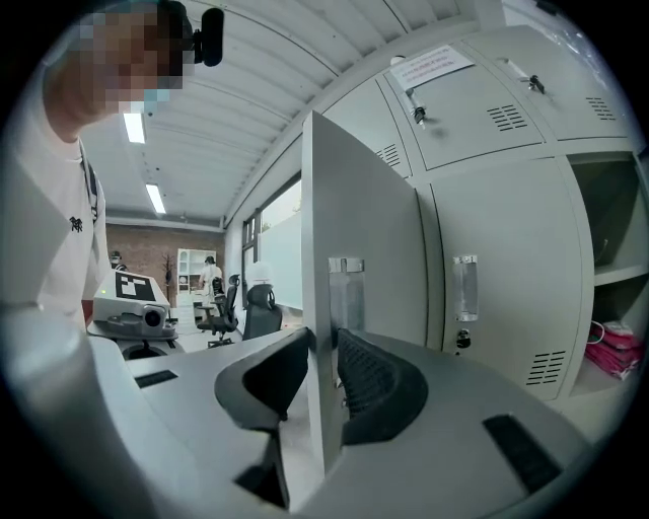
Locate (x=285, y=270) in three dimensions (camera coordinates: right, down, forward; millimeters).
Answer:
(-564, 202, 2138)

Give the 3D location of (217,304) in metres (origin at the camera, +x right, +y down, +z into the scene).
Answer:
(-1.814, 0.822, 2.218)

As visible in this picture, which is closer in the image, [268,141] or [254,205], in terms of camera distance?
[268,141]

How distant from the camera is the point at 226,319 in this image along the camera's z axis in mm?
1959

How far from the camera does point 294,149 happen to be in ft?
5.22

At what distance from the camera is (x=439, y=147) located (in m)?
0.23

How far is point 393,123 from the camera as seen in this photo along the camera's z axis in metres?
0.30

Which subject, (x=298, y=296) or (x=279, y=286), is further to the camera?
(x=279, y=286)

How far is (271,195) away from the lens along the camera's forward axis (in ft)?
8.45

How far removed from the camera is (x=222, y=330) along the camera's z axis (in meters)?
1.92

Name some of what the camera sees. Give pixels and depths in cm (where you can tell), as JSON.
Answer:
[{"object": "closed neighbour door", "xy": [496, 265]}, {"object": "key", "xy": [461, 341]}, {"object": "pink bag", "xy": [613, 349]}, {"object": "locker door", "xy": [372, 234], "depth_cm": 14.5}]

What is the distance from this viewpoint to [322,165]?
0.401 ft

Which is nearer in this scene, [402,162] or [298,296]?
[402,162]

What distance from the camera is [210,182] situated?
2296 millimetres

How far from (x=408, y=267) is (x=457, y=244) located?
125mm

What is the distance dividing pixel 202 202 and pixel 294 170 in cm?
254.4

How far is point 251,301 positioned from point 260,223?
227.9 centimetres

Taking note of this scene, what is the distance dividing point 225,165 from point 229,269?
2408 mm
